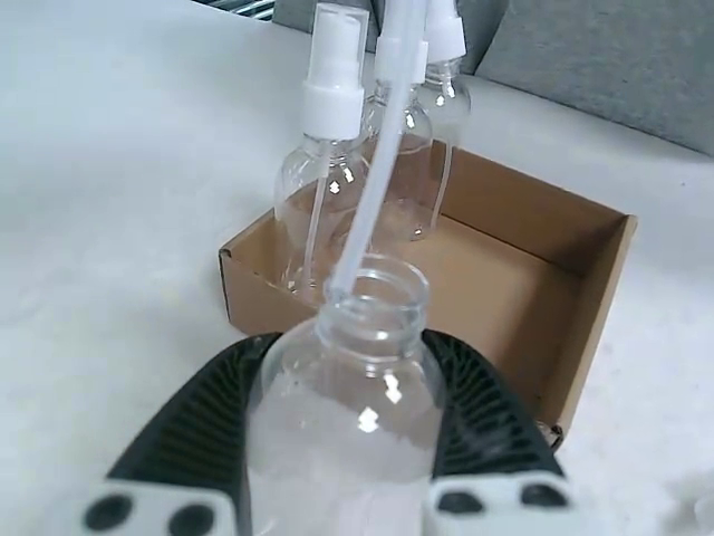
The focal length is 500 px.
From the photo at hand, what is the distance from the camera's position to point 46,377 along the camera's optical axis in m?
0.233

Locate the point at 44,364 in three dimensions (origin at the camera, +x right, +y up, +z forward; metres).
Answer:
(-0.152, -0.045, 0.238)

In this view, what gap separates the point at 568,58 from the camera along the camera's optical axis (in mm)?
434

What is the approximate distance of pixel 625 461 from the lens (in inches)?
9.65

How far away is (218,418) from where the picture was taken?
0.312 feet

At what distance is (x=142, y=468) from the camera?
0.263ft

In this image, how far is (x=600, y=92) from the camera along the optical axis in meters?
0.436

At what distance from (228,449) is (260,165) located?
316 millimetres

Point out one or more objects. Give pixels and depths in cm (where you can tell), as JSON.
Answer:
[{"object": "box floor", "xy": [503, 279], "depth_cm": 32.3}, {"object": "clear bottle", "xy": [355, 446]}]

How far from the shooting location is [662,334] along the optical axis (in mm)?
313

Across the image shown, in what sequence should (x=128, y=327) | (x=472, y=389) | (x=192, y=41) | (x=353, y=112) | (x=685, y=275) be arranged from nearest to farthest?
(x=472, y=389), (x=353, y=112), (x=128, y=327), (x=685, y=275), (x=192, y=41)

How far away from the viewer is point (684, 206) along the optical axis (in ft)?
1.381

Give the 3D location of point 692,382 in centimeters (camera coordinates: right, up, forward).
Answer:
(18.6, -6.5, 28.7)

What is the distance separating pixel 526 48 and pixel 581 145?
0.333 ft

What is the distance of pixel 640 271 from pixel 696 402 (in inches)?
4.14

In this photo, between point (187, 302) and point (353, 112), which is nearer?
point (353, 112)

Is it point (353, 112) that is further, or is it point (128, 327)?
point (128, 327)

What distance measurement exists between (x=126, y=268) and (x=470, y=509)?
0.864 feet
